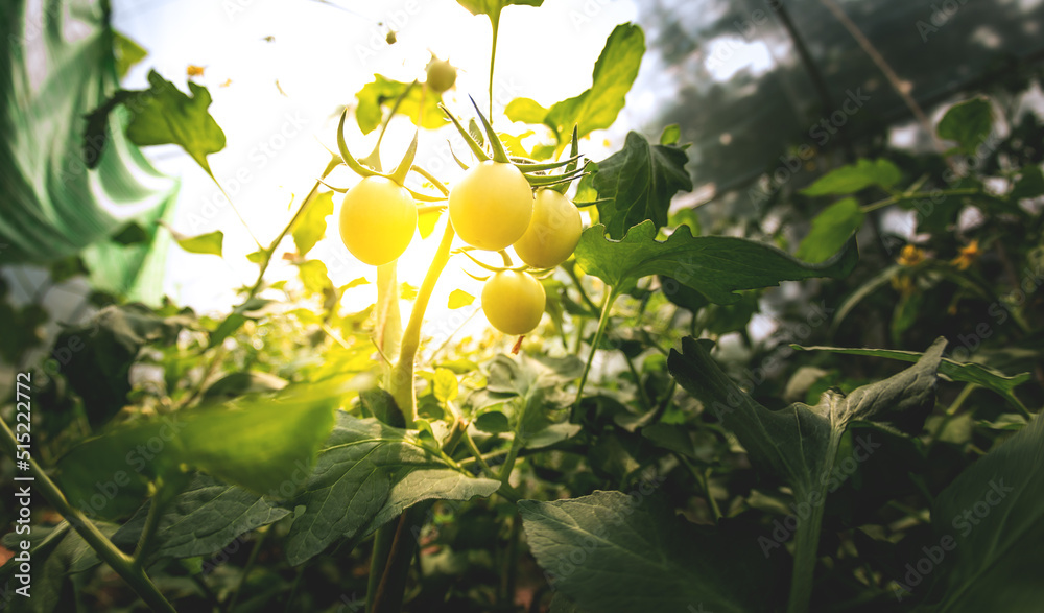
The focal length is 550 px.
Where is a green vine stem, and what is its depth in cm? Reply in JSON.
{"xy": [413, 332], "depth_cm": 18.8}
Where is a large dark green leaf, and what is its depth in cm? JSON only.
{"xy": [206, 446], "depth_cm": 10.8}
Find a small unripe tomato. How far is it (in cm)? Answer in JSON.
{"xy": [377, 220], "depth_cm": 15.7}
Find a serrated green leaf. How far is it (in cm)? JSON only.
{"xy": [698, 260], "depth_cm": 17.3}
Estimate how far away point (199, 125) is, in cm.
25.6
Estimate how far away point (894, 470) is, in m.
0.201
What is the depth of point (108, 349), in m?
0.244
